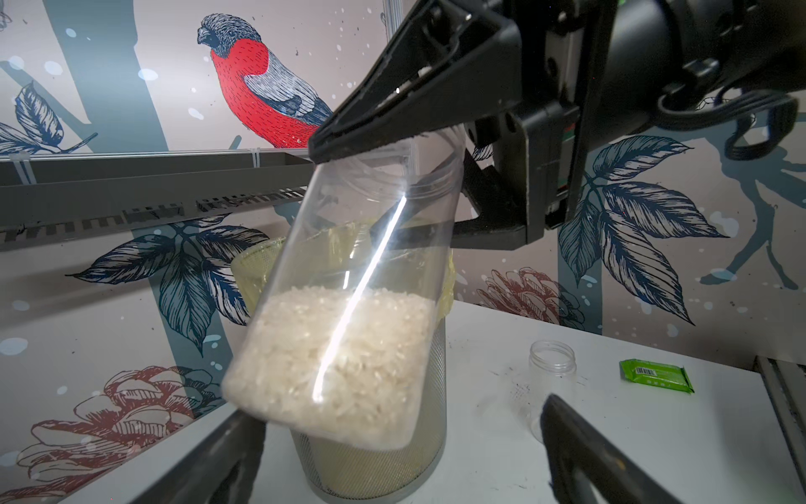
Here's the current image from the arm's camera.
To touch the rice and then the jar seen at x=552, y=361, should the gripper travel to the left or right?
Answer:
right
Reading the objects left to right like words in a sentence, does the jar come after or before the rice?
Answer:
after
